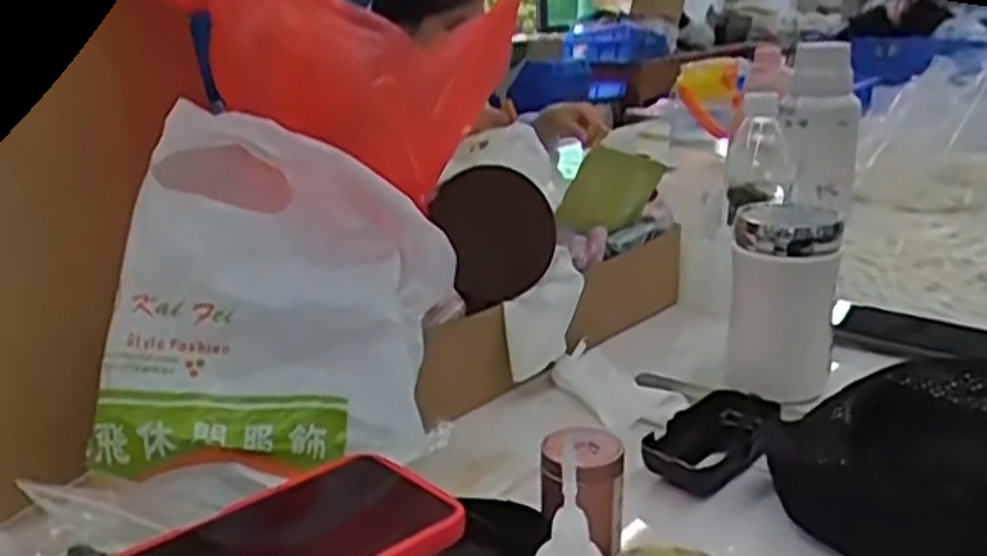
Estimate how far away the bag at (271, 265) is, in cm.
51.7
